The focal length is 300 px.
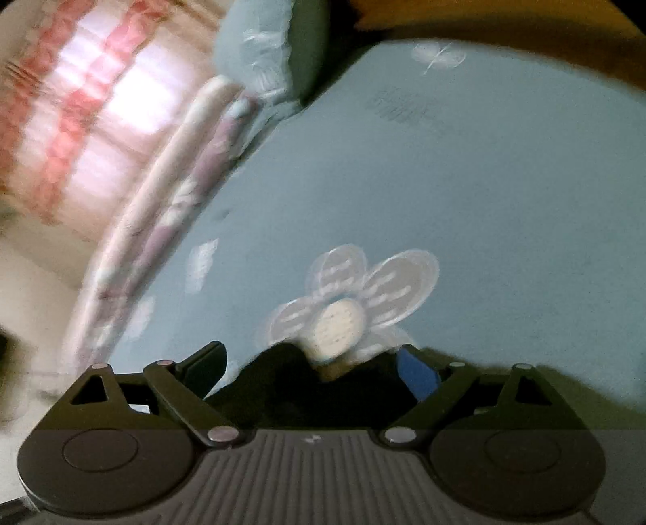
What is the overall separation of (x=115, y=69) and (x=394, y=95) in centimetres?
219.9

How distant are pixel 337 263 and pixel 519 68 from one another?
0.237 meters

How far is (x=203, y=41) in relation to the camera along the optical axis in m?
1.423

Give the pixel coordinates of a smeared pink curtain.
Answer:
(81, 113)

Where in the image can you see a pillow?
[266, 53]

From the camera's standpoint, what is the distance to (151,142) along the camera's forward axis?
70.94 inches

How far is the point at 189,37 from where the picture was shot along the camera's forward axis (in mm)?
1377

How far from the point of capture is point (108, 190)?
6.276 ft

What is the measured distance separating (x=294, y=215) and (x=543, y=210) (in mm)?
248

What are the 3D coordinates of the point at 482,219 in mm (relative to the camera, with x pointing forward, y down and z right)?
(151, -33, 95)

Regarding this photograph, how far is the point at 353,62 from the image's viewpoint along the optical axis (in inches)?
17.78

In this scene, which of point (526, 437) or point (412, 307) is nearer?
point (526, 437)

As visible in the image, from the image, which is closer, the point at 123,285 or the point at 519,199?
the point at 519,199

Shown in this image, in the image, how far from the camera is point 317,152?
36.0 centimetres

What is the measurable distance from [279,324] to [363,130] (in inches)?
8.80

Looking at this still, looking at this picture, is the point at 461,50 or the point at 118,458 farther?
the point at 461,50

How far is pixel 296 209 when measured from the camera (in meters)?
0.324

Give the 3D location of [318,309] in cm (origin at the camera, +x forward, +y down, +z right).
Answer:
(22.2, 2.4, 0.2)

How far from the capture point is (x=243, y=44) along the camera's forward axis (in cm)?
43.4
